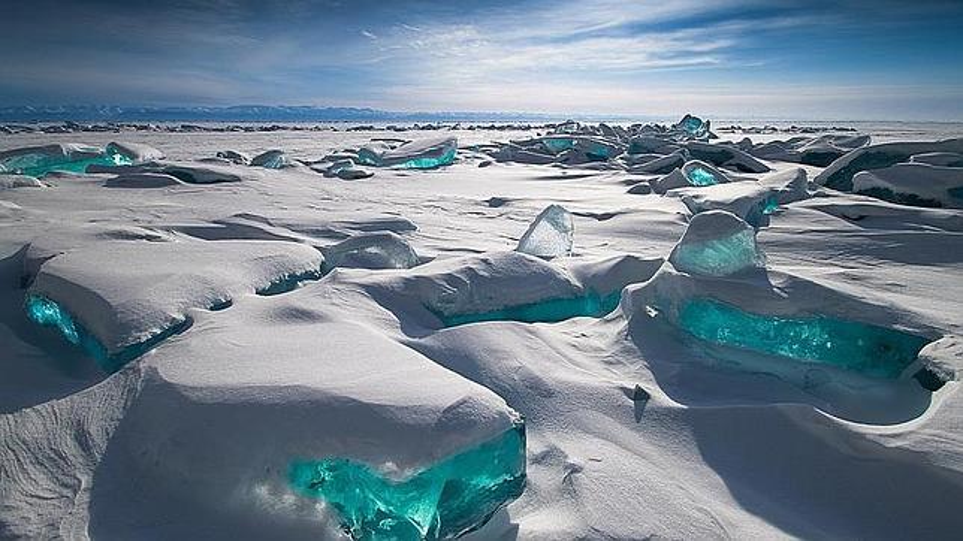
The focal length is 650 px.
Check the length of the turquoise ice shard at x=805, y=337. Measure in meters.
1.00 meters
